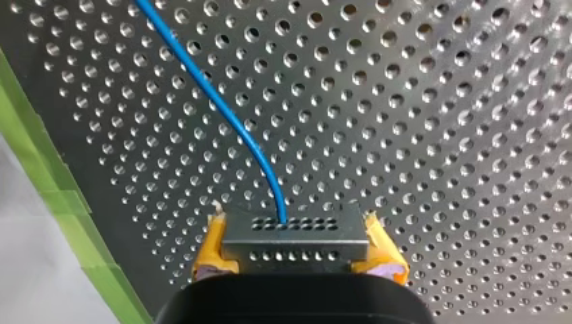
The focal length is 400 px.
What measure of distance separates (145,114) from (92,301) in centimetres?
25.8

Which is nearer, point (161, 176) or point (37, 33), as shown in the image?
point (37, 33)

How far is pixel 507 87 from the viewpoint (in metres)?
0.245

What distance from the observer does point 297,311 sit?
7.9 centimetres

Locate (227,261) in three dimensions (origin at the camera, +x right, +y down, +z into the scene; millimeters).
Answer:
(-18, 26, 123)

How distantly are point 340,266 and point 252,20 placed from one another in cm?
17.7

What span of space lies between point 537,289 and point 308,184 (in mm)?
207

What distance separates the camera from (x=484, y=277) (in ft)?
1.102

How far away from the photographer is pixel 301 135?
11.24 inches

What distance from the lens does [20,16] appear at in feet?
0.884

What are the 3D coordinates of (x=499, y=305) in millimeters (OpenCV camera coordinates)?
(180, 112, 347)

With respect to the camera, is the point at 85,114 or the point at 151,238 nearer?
the point at 85,114

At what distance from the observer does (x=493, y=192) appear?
0.941ft

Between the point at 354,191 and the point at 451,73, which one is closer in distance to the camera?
the point at 451,73

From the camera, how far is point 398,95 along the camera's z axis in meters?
0.260

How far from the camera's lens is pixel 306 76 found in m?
0.261

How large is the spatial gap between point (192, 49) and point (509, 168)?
225 mm

